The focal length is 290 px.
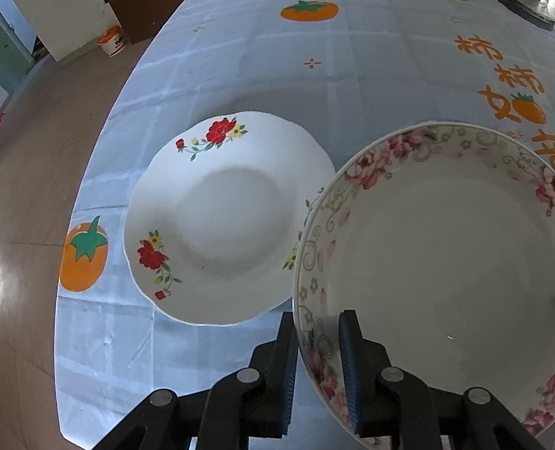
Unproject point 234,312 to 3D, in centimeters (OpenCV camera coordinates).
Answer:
(-2.9, 5.7, 18.3)

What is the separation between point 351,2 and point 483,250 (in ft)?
1.474

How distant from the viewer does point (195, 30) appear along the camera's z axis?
39.1 centimetres

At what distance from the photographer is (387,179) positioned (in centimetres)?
13.6

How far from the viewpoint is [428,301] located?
127mm

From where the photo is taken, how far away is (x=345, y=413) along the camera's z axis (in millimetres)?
95

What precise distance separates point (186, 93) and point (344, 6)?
11.18 inches

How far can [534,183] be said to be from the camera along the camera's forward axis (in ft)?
0.370

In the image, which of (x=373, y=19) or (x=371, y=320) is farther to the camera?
(x=373, y=19)

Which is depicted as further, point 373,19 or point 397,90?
point 373,19

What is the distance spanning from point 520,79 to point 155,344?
20.81 inches

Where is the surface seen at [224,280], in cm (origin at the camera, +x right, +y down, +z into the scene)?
(-4.1, 4.2, 21.2)

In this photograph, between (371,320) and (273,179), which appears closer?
(371,320)

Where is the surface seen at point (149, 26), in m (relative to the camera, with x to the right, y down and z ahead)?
(-1.239, -1.822, 1.976)

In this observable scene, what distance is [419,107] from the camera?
24.9 cm

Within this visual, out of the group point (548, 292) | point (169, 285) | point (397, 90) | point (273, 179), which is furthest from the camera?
point (397, 90)

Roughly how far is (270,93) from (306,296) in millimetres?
243

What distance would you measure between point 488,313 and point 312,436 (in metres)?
0.145

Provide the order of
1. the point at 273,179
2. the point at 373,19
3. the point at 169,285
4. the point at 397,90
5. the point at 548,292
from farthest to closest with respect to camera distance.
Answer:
1. the point at 373,19
2. the point at 397,90
3. the point at 273,179
4. the point at 169,285
5. the point at 548,292

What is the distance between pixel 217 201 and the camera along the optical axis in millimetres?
244

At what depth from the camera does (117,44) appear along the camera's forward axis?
209.9 centimetres

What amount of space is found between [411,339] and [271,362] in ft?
0.259

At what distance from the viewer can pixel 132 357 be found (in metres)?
0.210
